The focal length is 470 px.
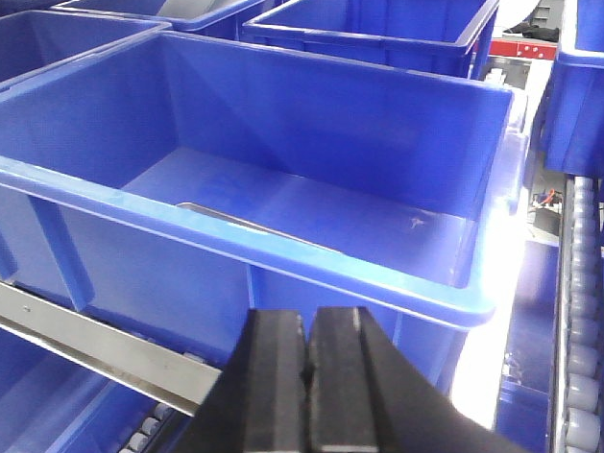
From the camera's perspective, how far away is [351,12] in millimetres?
1022

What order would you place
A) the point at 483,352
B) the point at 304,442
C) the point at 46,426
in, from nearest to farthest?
the point at 304,442, the point at 483,352, the point at 46,426

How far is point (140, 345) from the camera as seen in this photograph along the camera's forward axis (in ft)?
1.45

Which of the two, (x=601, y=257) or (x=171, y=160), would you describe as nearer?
(x=601, y=257)

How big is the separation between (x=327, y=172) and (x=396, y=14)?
557 mm

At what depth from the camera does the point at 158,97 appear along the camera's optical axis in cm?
64.7

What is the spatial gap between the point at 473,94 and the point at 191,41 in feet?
1.16

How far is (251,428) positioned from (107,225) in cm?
31.8

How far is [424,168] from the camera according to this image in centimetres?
56.7

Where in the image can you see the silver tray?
(232,220)

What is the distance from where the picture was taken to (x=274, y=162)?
0.66 meters

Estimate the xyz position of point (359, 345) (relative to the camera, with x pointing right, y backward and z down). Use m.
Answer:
(0.012, -0.101, 0.025)

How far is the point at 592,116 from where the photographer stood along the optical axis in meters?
0.55

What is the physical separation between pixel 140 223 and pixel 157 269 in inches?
2.99

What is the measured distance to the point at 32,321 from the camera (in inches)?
19.61

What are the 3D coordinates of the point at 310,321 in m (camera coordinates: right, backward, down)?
(0.006, -0.331, 0.065)

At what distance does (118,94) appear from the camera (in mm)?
584

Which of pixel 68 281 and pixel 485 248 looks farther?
pixel 68 281
